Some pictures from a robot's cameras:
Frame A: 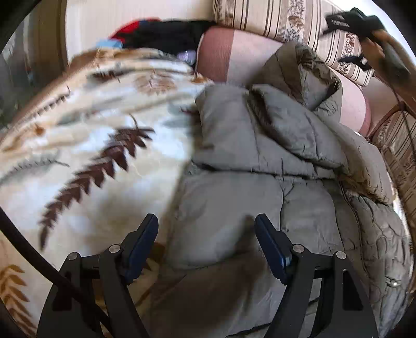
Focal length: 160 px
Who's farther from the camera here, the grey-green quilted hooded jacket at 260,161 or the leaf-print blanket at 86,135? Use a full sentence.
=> Of the grey-green quilted hooded jacket at 260,161 and the leaf-print blanket at 86,135, the one sitting further away is the leaf-print blanket.
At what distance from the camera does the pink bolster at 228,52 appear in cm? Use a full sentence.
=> Measured from the camera, the pink bolster at 228,52 is 38.3 centimetres away.
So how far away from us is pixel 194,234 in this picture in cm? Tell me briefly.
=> Looking through the camera, pixel 194,234 is about 12.1 centimetres away.
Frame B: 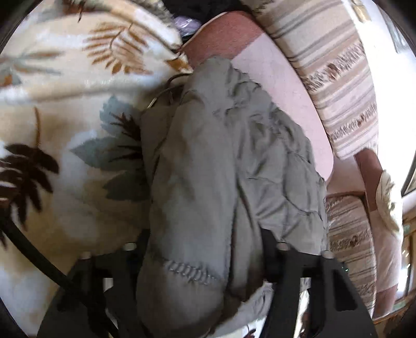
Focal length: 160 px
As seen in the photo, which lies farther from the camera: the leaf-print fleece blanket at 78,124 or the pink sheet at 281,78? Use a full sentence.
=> In terms of distance to the camera, between the leaf-print fleece blanket at 78,124 and the pink sheet at 281,78 the larger belongs to the pink sheet.
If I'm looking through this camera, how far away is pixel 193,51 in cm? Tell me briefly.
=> Looking through the camera, pixel 193,51 is about 29.3 centimetres away.
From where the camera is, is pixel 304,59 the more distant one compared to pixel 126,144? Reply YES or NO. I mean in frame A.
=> YES
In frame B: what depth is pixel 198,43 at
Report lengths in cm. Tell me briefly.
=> The camera is separated from pixel 198,43 by 28.1 centimetres.
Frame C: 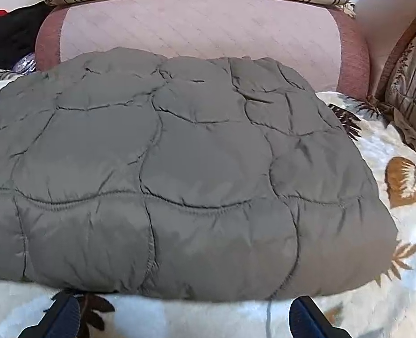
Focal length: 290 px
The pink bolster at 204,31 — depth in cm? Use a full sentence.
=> The depth at the pink bolster at 204,31 is 56.5 centimetres.
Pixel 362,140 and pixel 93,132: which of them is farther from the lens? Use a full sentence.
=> Of pixel 362,140 and pixel 93,132, the more remote from the camera is pixel 362,140.
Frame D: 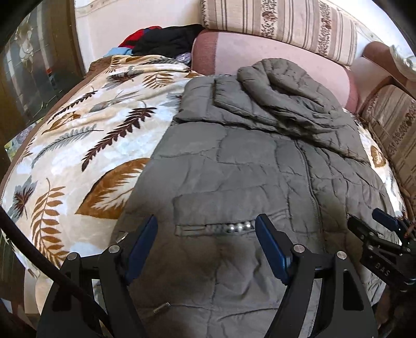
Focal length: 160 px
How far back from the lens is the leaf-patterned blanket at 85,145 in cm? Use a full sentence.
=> From where the picture was taken, the leaf-patterned blanket at 85,145 is about 27.6 centimetres away.
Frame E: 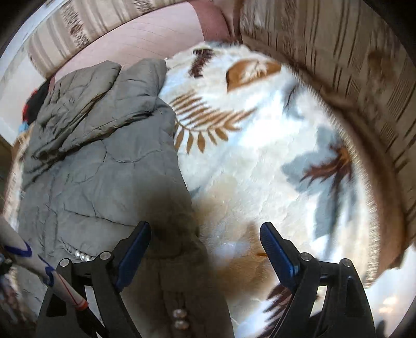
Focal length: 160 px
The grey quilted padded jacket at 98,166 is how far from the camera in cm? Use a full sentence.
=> The z-distance from the camera to the grey quilted padded jacket at 98,166 is 19.5 centimetres.
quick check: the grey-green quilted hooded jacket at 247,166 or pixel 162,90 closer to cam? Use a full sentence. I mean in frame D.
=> Of the grey-green quilted hooded jacket at 247,166 and pixel 162,90, the lower depth value goes to the grey-green quilted hooded jacket at 247,166.
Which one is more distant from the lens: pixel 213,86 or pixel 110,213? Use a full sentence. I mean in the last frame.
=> Of pixel 213,86 and pixel 110,213, the one with the larger depth is pixel 213,86.
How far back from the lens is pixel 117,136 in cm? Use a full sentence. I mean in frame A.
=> From the look of it, pixel 117,136 is 19.9 centimetres from the camera.
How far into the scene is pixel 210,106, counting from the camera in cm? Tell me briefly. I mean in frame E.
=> The z-distance from the camera to pixel 210,106 is 25.0 centimetres.
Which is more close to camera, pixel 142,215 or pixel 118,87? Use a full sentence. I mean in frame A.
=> Of pixel 142,215 and pixel 118,87, the camera is closer to pixel 142,215.
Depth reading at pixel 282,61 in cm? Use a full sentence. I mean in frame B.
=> The estimated depth of pixel 282,61 from the camera is 30.1 centimetres.
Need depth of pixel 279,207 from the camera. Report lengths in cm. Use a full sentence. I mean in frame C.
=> Seen from the camera, pixel 279,207 lies at a depth of 20.0 centimetres.
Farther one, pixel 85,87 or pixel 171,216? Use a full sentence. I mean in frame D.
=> Between pixel 171,216 and pixel 85,87, the one that lies farther from the camera is pixel 85,87.
